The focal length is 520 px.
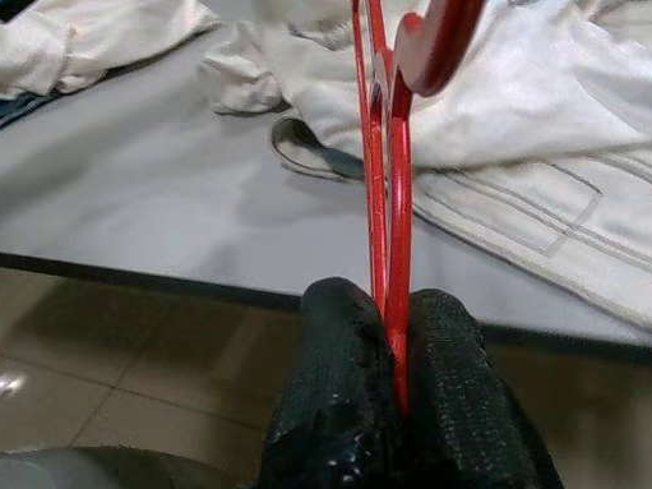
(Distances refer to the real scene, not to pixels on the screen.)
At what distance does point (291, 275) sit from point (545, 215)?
0.137 metres

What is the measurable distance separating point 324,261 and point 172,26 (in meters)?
0.455

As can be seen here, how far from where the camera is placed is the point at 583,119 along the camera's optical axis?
0.262 metres

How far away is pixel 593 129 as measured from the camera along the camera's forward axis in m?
0.262

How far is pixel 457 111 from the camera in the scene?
28.6cm

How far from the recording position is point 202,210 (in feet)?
1.160

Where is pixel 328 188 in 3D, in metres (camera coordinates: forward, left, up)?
(0.342, -0.001, 0.036)

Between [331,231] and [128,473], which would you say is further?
[128,473]

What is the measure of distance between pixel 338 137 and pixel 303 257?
0.238ft

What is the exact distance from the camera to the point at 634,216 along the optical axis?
25.0 cm

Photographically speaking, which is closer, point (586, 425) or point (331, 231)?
point (331, 231)

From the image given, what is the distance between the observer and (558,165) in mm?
275

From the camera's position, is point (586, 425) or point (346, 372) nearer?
point (346, 372)

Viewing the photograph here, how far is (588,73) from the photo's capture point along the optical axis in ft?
0.878

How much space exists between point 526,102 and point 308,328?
0.246 m

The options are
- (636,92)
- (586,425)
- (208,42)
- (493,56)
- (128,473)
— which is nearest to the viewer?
(636,92)

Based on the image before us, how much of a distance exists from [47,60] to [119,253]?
347 mm

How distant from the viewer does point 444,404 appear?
0.203 feet

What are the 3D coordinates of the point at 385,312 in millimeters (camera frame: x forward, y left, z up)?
(83, -10, -11)

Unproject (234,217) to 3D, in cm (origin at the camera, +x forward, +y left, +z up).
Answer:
(33.9, 6.0, 1.7)

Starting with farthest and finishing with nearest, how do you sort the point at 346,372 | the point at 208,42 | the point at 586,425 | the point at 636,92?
the point at 586,425, the point at 208,42, the point at 636,92, the point at 346,372

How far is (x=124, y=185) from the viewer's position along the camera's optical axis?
0.401 m

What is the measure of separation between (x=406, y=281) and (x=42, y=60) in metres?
0.611
